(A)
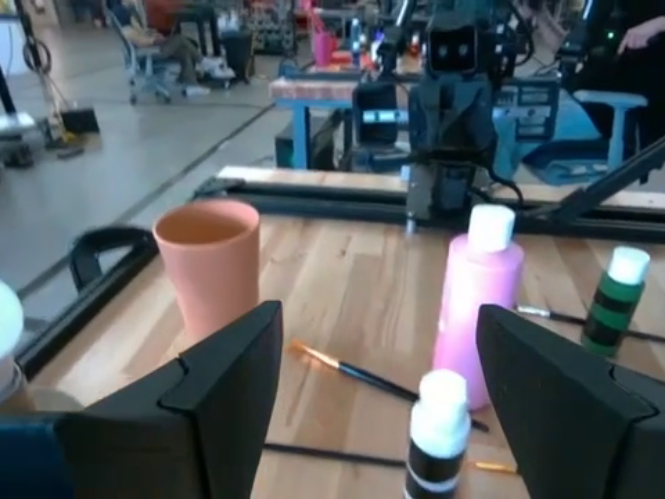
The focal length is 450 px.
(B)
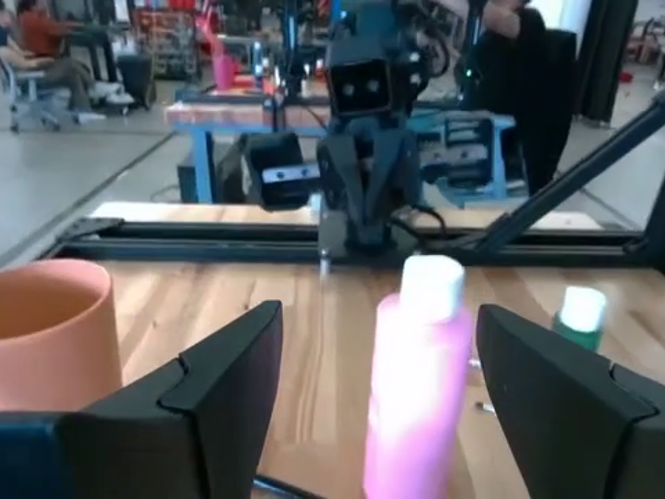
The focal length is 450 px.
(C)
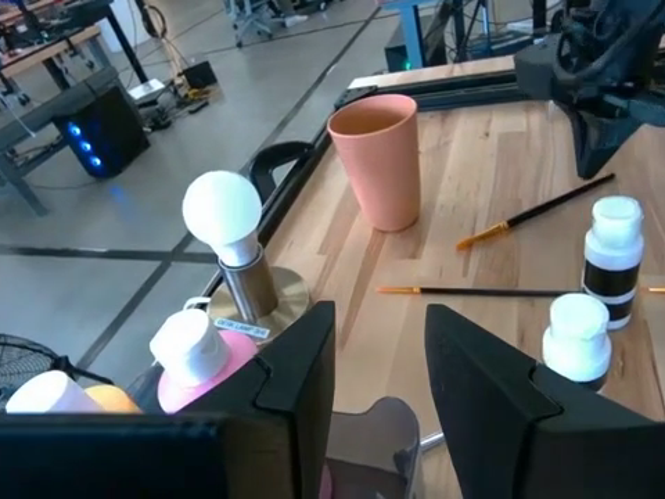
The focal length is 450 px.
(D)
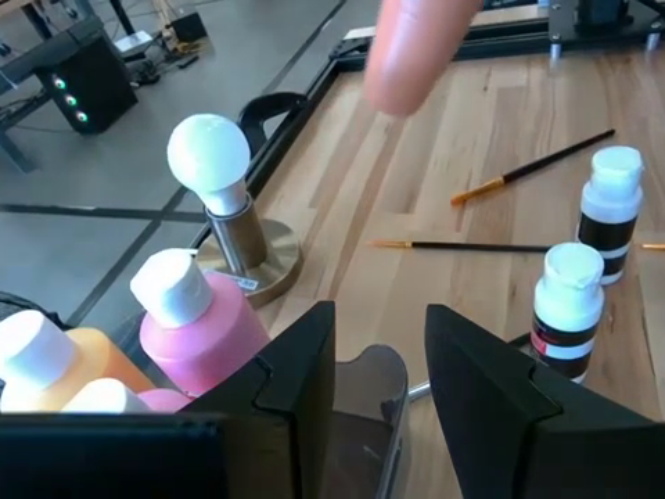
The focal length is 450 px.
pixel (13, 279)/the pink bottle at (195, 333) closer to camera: The pink bottle at (195, 333).
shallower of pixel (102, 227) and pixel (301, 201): Pixel (301, 201).
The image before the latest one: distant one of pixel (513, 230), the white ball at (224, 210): Pixel (513, 230).
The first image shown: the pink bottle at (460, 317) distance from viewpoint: 31 cm.
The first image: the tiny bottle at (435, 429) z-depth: 24 cm.
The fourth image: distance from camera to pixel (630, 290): 31 cm.
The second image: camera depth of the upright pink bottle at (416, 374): 21 cm.
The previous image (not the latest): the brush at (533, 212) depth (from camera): 44 cm.
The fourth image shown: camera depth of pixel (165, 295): 18 cm.
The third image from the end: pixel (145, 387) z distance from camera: 7 cm.
